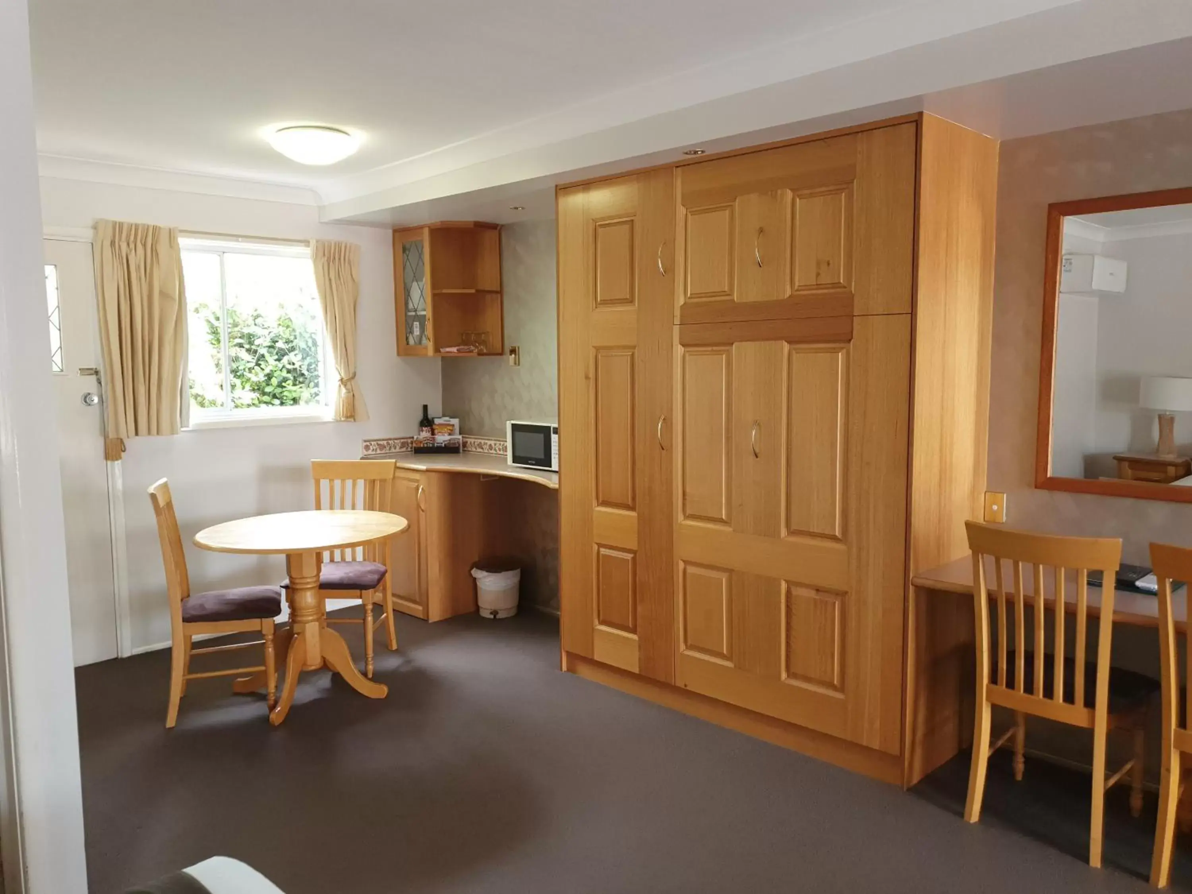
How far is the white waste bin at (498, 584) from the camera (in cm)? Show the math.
Endpoints: (495, 557), (495, 619)
Physical size ≈ 35.5 cm
Apparent size = 619 - 557 = 62 px
Focal length ≈ 870 px
Distance from the camera = focal length * physical size / apparent size = 870 * 35.5 / 62 = 498.1 cm
